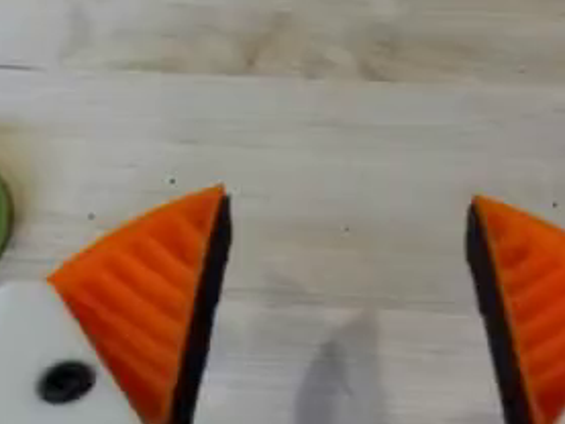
Prompt: Checking: how far is the spot at pixel (x=439, y=94) from the spot at pixel (x=270, y=153)? Use cm. A rough figure will do. Digits only.
Response: 11

Prompt: What distance is the spot at pixel (x=39, y=39) from the camera at? Use cm. A rough figure will do. Digits only.
Response: 48

Prompt: How far away does the spot at pixel (x=439, y=94) sit from the point where this was shot? Use cm. A rough figure will do. Digits only.
Response: 44

Prompt: what is distance of the spot at pixel (x=237, y=64) to the camera
Use cm. A rough figure will do. Digits only.
Response: 46

Prompt: what depth is the spot at pixel (x=43, y=35) at
Use cm. A rough figure will do. Digits only.
Response: 48

Prompt: Between the spot at pixel (x=360, y=300) and the spot at pixel (x=237, y=64), what's the distance? Use cm. A rough figure will do. Digits only.
Response: 16

